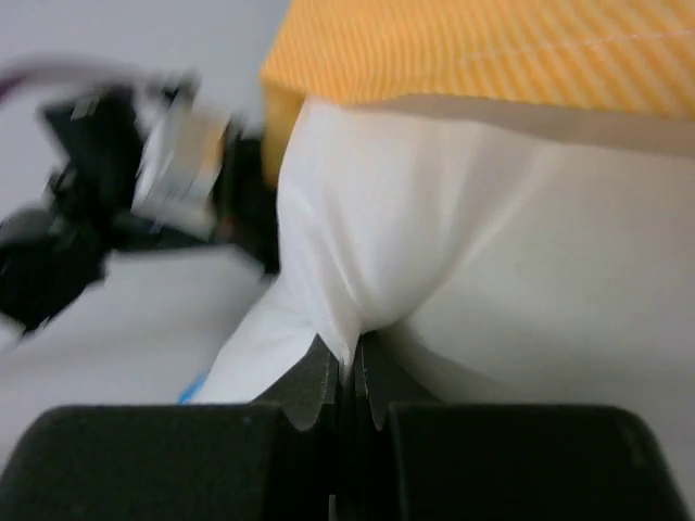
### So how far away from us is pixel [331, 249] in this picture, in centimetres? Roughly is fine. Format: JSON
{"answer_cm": 12}

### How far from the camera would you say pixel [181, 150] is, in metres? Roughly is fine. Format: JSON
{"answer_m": 0.20}

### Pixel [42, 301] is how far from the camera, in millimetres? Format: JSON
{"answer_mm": 277}

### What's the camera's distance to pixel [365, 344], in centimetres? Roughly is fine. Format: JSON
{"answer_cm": 11}

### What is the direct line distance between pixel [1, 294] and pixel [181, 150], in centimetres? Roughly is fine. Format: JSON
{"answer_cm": 17}

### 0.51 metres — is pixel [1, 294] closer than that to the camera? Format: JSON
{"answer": true}

